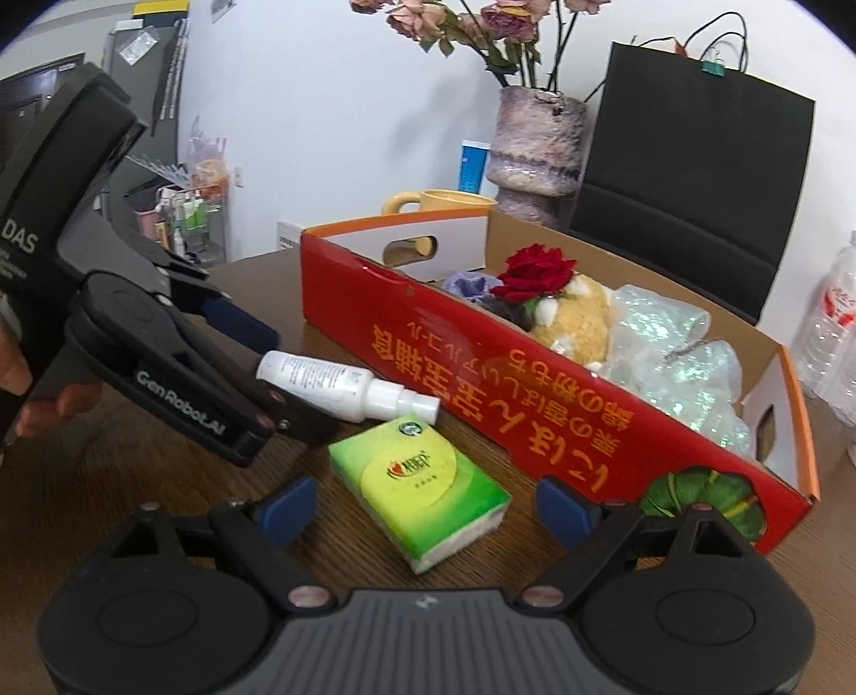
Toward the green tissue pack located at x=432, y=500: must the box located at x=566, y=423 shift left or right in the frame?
left
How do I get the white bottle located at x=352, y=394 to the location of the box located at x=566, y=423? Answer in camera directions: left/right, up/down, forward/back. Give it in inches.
3.8 to the right, then 0.5 down, then 1.2 back
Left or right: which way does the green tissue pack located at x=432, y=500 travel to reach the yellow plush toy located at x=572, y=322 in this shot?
right
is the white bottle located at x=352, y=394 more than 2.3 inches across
no
